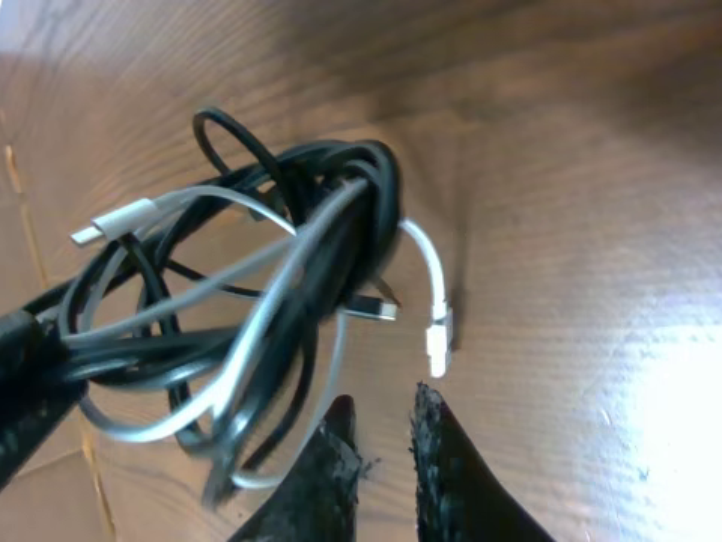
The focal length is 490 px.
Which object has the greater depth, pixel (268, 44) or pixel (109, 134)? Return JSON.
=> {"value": "pixel (109, 134)"}
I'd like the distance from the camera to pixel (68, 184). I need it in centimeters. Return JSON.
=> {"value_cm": 55.8}
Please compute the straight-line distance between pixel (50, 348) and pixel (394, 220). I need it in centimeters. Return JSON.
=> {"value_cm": 8.2}
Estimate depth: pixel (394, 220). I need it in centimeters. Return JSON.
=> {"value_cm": 12.9}
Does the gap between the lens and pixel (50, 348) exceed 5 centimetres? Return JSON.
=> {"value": true}
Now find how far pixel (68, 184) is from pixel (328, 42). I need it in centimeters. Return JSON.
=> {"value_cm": 45.6}
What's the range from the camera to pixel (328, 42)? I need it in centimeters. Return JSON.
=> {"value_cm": 22.9}
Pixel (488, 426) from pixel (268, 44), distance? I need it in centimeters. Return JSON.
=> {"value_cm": 22.0}
